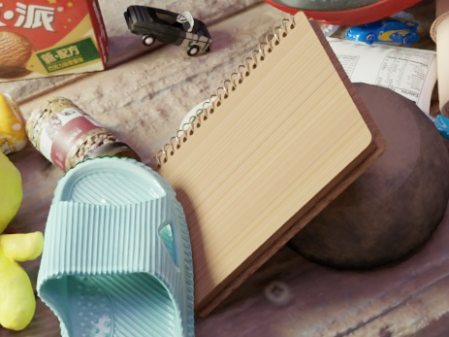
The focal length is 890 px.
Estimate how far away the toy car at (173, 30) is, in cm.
91.6
